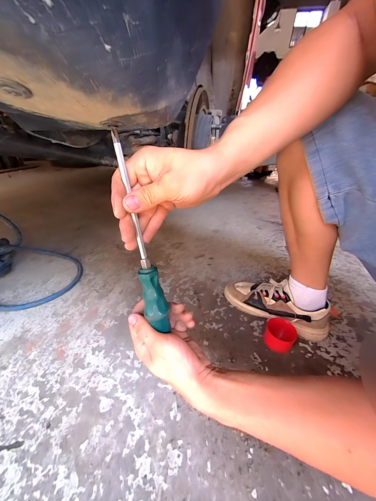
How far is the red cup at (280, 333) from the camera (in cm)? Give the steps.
Edges: (280, 318), (280, 353)
Actual size ~ 8.5 cm
Size in pixels = 353 - 318 = 35 px
Focal length ~ 200 px
Depth = focal length * actual size / size in pixels = 200 * 8.5 / 35 = 48.6 cm
